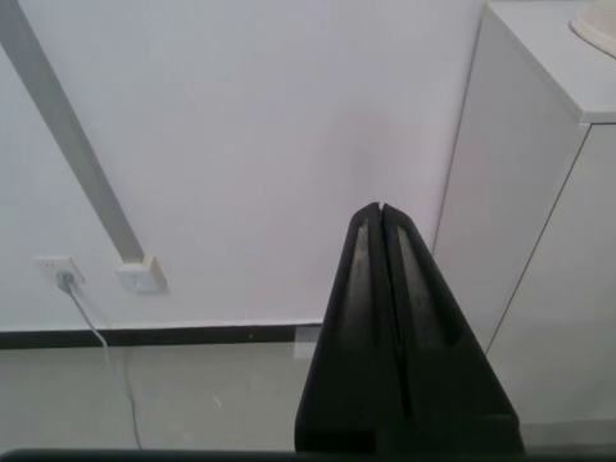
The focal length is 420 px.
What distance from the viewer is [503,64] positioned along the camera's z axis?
1.505 ft

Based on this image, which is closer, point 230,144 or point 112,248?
point 230,144

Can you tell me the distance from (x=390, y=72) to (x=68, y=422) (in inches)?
39.68

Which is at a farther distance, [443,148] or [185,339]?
[185,339]

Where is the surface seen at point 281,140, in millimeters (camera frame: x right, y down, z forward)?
(-40, -141, 666)

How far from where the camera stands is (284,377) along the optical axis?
100.7 centimetres

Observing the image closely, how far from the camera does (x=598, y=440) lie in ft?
2.816

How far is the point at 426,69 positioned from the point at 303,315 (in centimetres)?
62.4

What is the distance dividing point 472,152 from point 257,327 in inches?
26.31

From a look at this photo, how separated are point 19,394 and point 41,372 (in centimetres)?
5.9

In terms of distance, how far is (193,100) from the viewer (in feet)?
2.053

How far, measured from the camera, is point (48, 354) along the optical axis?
43.32 inches

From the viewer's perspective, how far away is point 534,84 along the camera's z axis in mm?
387

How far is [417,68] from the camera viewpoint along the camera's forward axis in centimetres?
57.6

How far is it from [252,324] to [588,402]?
2.334 ft

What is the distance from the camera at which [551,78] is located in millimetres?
355

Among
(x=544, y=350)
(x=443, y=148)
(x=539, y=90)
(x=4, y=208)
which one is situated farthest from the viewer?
(x=4, y=208)

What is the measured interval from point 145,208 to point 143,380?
485 millimetres

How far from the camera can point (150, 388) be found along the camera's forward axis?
102.1cm

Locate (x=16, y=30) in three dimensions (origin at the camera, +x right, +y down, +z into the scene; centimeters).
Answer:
(-36.7, -25.4, 56.8)

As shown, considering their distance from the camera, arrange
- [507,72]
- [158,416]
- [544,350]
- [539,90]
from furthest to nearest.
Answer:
1. [158,416]
2. [544,350]
3. [507,72]
4. [539,90]

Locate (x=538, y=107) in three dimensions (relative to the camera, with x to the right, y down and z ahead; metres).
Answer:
(0.219, -0.118, 0.381)

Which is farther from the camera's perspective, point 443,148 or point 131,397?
point 131,397
